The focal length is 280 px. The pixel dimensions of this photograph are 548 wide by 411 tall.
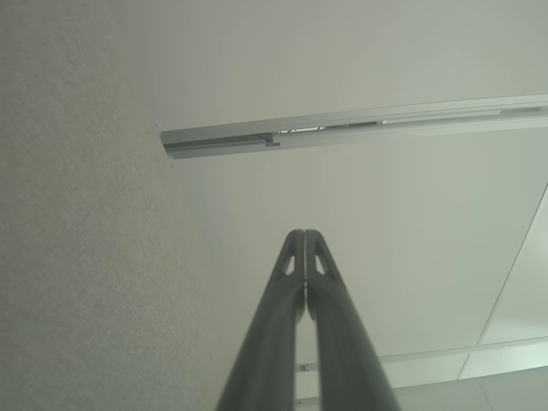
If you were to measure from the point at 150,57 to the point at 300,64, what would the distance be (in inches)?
11.52

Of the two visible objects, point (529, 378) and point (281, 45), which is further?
point (529, 378)

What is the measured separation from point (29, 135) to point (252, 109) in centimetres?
48.6

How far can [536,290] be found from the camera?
0.904 meters

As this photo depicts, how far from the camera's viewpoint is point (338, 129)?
2.177ft

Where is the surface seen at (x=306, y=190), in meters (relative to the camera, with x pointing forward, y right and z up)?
(0.744, 0.087, 0.040)

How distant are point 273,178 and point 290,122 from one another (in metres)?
0.151

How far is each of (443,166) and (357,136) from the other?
254 millimetres

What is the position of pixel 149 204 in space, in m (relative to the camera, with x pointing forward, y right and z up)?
(0.323, -0.134, 0.001)

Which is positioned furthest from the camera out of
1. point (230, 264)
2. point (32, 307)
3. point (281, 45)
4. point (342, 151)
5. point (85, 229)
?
point (230, 264)

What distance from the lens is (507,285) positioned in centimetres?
89.3

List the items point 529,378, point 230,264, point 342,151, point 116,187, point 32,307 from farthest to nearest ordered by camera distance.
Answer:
1. point 529,378
2. point 230,264
3. point 342,151
4. point 116,187
5. point 32,307

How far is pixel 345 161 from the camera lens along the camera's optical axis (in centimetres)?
70.0

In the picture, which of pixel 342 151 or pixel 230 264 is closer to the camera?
pixel 342 151

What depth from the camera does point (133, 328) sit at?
0.256m

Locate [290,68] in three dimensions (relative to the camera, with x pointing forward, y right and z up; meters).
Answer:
(0.582, 0.036, 0.280)

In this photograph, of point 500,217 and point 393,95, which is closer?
point 393,95

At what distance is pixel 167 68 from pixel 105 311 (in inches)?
20.14

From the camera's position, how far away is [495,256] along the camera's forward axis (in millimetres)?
835

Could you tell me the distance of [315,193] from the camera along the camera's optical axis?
74.9cm

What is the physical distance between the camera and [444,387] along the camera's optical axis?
3.874 feet

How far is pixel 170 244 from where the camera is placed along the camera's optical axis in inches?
13.91

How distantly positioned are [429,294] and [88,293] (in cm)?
103.2
